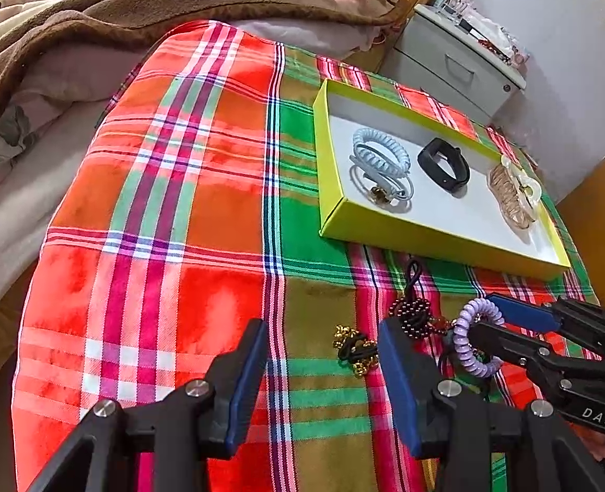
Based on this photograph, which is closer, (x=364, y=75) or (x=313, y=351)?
(x=313, y=351)

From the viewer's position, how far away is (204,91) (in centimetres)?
22.7

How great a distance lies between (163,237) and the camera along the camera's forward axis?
155 millimetres

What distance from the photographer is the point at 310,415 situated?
0.443 ft

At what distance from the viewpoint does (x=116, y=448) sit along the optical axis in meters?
0.057

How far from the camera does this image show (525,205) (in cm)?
26.9

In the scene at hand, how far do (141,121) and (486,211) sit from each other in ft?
1.047

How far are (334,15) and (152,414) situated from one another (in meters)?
0.671

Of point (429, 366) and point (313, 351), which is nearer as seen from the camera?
point (429, 366)

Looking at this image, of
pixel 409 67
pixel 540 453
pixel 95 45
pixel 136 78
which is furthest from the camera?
pixel 409 67

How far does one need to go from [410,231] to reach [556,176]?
148.6 centimetres

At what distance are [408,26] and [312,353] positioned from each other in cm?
96.7

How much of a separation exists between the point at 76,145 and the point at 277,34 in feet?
1.177

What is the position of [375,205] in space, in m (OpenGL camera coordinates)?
(0.053, 0.029, -0.226)

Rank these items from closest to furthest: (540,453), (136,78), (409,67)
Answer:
(540,453), (136,78), (409,67)

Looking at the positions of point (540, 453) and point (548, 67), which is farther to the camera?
point (548, 67)

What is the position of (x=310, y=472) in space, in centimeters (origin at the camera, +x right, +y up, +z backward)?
(0.2, -10.2, -11.9)

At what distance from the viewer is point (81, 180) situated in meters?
0.154

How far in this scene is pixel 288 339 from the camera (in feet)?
0.498

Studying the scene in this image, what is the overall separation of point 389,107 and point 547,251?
0.236 meters

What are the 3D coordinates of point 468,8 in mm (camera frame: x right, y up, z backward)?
(565, 833, -782)

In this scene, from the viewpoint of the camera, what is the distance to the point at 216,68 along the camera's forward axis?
0.246 metres

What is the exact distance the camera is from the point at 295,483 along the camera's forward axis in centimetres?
11.4
